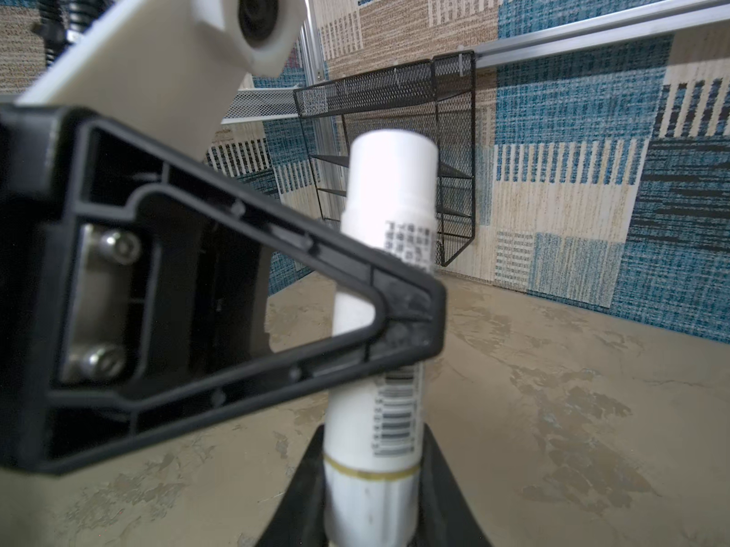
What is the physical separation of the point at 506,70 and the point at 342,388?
1.922 feet

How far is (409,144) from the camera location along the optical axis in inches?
2.84

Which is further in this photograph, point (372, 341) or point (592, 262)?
point (592, 262)

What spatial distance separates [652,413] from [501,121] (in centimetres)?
44.4

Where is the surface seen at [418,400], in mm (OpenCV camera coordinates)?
(12, 27, 71)

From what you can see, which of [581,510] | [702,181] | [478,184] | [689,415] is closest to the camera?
[581,510]

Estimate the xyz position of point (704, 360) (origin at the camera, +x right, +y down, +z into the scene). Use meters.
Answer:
(0.442, 0.106, 0.393)

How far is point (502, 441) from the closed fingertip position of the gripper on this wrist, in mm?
312

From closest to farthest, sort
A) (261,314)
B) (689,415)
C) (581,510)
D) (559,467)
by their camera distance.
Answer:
(261,314)
(581,510)
(559,467)
(689,415)

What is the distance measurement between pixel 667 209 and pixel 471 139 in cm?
29.7

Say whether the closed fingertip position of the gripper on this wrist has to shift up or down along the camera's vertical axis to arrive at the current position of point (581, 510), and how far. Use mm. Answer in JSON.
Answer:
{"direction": "down", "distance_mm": 149}

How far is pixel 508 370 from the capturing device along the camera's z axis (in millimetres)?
423

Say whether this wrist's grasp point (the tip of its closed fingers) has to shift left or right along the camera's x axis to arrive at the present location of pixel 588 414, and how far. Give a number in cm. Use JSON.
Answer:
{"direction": "right", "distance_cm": 25.7}

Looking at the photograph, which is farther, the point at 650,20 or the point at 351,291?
the point at 650,20

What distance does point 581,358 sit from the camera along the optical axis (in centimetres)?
42.4

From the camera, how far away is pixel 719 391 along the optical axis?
0.354 metres

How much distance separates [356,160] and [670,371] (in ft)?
1.699

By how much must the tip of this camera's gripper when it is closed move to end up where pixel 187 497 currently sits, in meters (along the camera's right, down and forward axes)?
(-0.190, 0.175, 0.240)

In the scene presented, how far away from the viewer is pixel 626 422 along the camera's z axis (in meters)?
0.338

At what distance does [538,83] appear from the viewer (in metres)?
0.472

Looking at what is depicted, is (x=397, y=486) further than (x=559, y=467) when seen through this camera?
No

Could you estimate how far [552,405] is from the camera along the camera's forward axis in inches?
14.49

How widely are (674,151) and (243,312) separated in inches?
22.56

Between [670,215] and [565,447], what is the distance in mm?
353

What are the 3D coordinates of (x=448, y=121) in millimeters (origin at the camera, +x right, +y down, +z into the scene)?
(157, -266, 571)

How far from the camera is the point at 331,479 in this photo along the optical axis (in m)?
0.069

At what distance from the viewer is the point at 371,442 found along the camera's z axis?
6.6 centimetres
